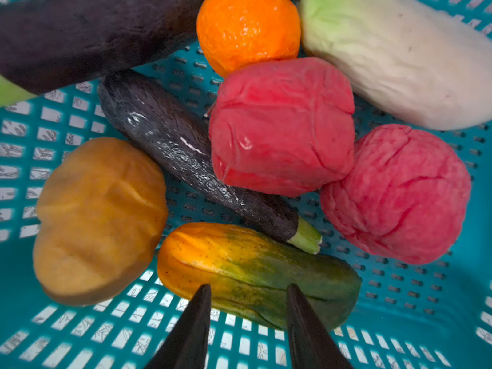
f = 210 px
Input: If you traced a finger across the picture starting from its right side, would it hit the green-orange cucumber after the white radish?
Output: yes
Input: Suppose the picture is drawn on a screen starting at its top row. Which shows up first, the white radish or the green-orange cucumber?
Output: the white radish
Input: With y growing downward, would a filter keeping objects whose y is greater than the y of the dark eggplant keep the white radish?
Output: no
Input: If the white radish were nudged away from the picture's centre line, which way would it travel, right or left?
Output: right
